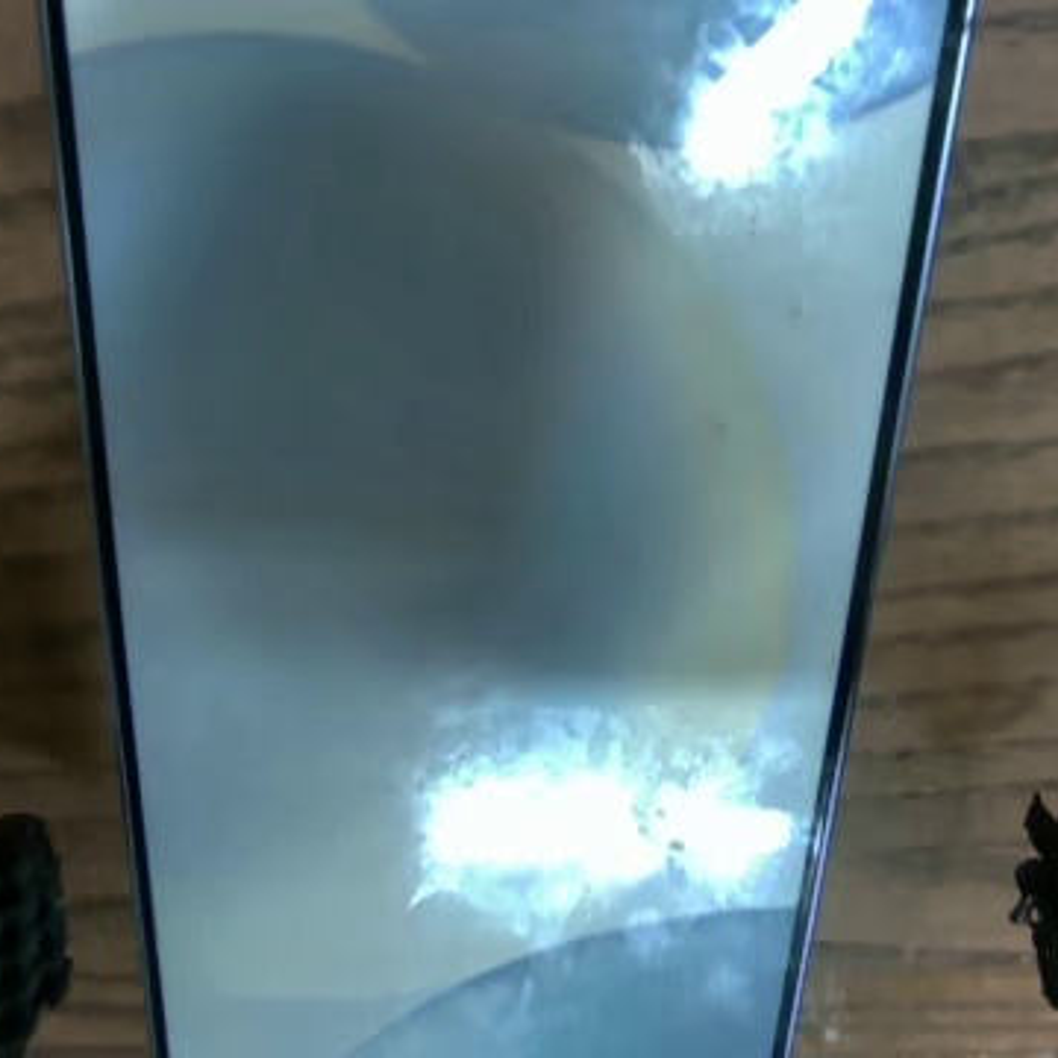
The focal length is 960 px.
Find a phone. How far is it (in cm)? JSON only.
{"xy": [498, 245], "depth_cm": 8.2}
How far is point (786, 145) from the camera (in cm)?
8.0
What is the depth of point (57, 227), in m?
0.089
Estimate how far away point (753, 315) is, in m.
0.084
